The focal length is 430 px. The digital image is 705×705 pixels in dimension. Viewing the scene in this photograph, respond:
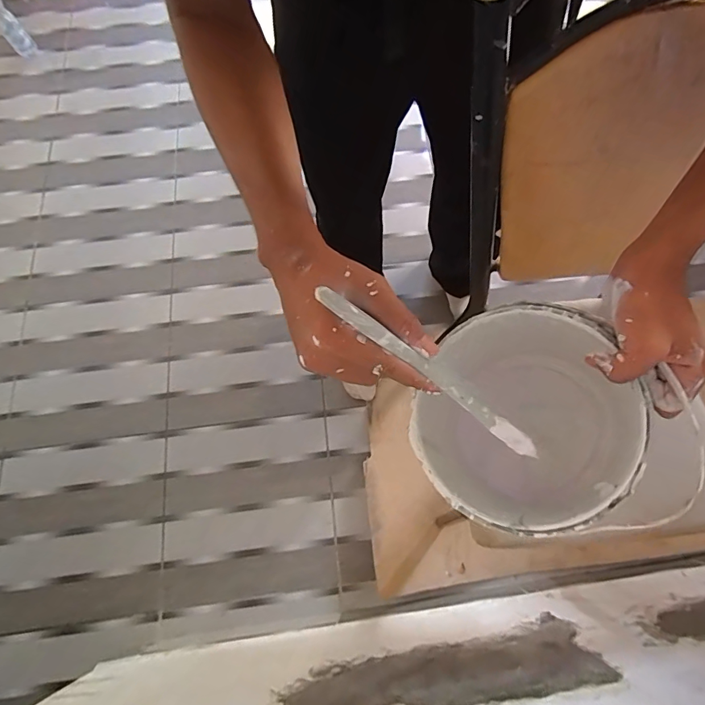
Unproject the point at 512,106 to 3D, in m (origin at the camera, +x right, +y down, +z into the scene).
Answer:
(0.157, -0.241, 0.403)

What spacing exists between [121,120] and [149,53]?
336 mm

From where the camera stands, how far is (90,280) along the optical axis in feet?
4.432

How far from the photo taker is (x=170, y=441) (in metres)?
1.183

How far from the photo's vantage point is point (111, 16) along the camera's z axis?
1774mm

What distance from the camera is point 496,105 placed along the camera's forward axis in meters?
0.400

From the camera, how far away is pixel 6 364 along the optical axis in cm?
129.8

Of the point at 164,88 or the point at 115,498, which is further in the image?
the point at 164,88

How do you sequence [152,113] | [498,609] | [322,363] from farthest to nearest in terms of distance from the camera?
[152,113] → [498,609] → [322,363]

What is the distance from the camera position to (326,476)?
112.2cm

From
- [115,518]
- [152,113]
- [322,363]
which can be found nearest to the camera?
[322,363]

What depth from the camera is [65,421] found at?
48.35 inches

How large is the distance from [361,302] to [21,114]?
6.583 ft

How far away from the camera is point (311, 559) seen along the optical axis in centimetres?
106.3

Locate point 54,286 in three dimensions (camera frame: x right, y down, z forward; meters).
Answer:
(-0.878, -0.198, 1.357)

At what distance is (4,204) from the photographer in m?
1.494

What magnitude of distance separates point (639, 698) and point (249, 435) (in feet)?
3.034

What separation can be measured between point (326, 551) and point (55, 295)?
1076 millimetres

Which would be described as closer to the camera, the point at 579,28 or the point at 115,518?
the point at 579,28

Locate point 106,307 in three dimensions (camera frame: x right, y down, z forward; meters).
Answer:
(-0.709, -0.132, 1.315)

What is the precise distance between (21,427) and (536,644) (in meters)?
1.327

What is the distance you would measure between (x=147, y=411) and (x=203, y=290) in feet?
1.215

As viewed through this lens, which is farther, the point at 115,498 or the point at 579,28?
the point at 115,498
